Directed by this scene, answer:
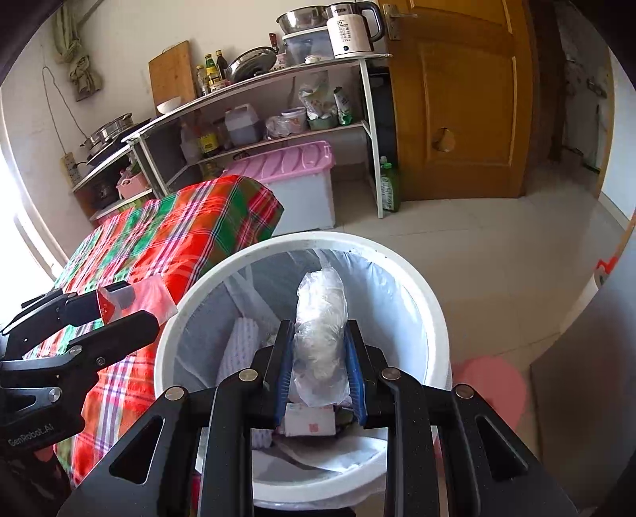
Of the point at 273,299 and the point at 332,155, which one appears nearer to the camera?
the point at 273,299

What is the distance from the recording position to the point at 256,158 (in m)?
1.10

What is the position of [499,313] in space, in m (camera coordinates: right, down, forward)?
(0.616, 0.154, 0.644)

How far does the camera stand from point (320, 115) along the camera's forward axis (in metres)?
0.99

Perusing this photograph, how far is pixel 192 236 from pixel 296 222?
76.7cm

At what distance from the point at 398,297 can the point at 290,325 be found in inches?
4.95

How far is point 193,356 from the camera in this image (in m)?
0.21

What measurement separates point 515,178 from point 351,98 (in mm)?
988

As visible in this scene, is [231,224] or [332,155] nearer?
[231,224]

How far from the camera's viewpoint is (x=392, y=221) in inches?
41.97

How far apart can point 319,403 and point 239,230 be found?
1.173ft

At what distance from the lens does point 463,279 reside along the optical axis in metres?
0.78

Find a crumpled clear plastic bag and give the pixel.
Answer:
[322, 318]

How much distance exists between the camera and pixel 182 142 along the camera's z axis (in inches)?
41.49

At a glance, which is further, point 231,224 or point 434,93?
point 434,93

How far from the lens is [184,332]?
209 mm

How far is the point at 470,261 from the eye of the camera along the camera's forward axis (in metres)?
0.82

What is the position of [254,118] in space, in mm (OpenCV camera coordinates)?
(-311, -751, 1039)
